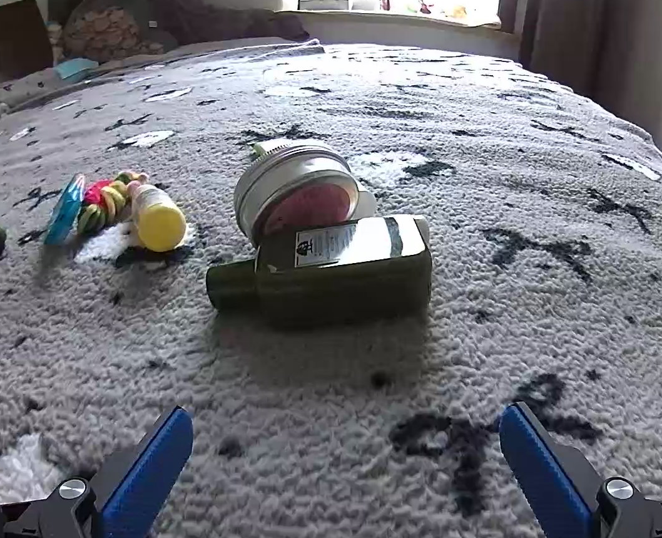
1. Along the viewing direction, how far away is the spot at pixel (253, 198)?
18.8 centimeters.
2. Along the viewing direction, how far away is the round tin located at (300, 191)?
18.6 centimeters.
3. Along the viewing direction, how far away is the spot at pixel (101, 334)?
17.6 centimeters.
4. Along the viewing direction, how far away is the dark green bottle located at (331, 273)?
16.6 centimeters.
